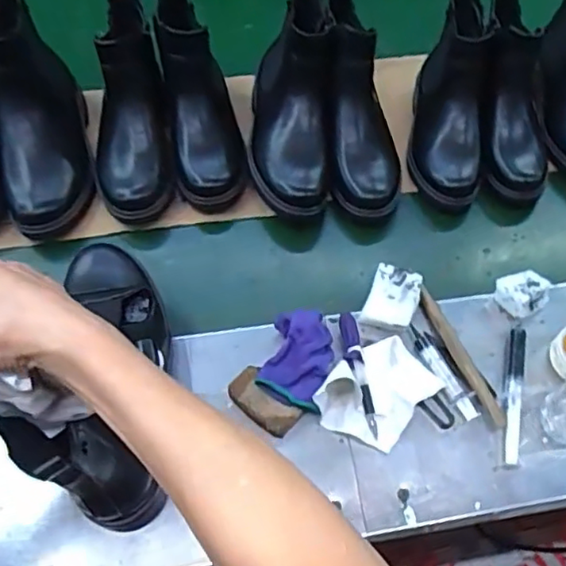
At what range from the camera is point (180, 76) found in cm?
72.1

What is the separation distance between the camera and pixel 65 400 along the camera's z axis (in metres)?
0.389

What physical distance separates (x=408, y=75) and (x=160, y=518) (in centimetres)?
71.1

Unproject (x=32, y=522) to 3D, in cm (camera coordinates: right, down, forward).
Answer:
(-22.1, 21.8, 56.8)

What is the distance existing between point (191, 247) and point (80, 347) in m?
0.470

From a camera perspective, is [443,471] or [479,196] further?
[479,196]

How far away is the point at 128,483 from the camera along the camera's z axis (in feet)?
1.668

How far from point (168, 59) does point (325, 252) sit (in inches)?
10.98

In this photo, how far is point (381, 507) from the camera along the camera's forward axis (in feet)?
1.826

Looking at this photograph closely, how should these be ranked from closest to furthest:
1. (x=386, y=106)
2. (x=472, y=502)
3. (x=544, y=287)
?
1. (x=472, y=502)
2. (x=544, y=287)
3. (x=386, y=106)

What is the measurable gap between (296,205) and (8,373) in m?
0.438

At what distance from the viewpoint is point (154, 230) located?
766 mm

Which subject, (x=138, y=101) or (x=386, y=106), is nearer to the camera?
(x=138, y=101)

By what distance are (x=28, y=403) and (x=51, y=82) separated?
50.6 centimetres

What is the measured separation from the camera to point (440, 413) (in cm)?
59.4

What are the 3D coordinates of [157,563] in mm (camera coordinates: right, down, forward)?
(-107, 249, 542)

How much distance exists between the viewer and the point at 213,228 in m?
0.773

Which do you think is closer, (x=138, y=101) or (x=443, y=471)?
(x=443, y=471)

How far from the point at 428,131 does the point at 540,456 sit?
420 millimetres

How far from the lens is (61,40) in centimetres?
108.7

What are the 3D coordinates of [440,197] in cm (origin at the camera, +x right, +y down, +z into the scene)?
(20.5, -10.7, 77.5)

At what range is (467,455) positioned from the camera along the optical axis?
1.885 ft

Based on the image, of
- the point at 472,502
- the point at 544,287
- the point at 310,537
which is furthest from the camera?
the point at 544,287
